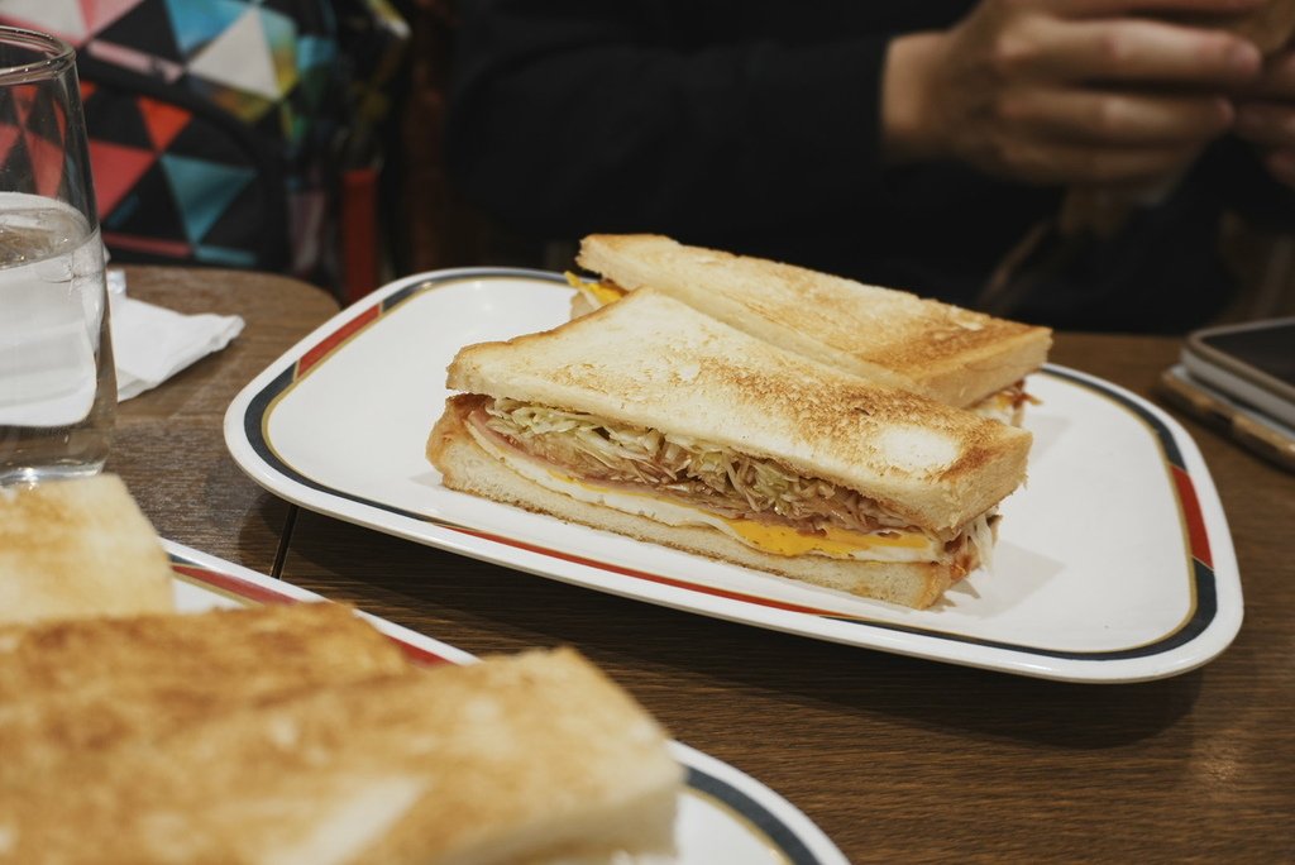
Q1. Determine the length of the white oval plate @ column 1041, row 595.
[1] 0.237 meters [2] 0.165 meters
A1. 1

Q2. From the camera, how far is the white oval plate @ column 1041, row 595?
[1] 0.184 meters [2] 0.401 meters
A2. 2

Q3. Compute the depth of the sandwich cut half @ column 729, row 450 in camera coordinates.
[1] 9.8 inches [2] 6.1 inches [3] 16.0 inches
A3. 3

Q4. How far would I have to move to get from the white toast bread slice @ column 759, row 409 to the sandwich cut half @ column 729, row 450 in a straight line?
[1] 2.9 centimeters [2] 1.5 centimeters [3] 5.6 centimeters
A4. 2

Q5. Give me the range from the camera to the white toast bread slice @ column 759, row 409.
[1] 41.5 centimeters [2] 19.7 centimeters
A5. 1

